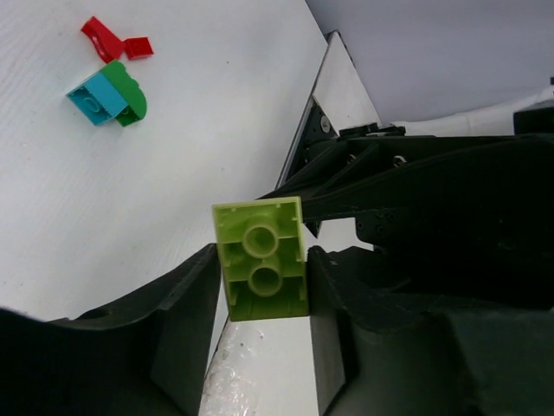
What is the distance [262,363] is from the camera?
437 millimetres

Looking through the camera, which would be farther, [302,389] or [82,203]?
[302,389]

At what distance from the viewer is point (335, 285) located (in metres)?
0.096

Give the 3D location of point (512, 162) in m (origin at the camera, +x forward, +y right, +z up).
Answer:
(0.111, 0.079, 0.017)

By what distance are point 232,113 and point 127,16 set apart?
148mm

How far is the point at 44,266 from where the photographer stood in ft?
0.816

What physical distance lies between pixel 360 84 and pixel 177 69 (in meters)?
0.495

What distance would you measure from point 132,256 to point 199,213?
88mm

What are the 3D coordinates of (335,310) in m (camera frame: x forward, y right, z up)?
(0.079, 0.014, -0.023)

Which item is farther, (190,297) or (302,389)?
(302,389)

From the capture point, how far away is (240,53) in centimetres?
43.3

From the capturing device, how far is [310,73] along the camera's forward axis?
1.867ft

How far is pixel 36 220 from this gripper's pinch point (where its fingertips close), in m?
0.195

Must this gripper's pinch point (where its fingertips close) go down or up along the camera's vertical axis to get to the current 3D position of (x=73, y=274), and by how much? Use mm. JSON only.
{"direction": "down", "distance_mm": 31}

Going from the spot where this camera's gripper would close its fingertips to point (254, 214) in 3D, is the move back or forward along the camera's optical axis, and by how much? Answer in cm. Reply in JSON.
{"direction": "back", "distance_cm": 2.7}

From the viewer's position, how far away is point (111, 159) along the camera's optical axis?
0.962 ft

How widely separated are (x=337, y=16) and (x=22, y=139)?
1.916 ft

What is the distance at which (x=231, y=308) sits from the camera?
0.132m

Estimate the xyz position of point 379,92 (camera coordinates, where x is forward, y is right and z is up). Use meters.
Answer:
(0.748, 0.236, 0.268)

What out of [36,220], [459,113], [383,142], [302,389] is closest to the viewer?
[383,142]

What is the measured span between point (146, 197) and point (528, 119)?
31.0cm

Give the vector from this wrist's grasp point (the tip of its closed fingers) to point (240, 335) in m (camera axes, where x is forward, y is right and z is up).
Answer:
(0.258, -0.035, -0.131)

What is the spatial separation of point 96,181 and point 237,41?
0.263 meters

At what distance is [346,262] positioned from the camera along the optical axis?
0.177 meters

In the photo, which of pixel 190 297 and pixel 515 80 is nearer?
pixel 190 297

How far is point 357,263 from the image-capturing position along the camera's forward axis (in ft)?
0.573

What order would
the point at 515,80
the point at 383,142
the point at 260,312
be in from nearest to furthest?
the point at 260,312 < the point at 383,142 < the point at 515,80
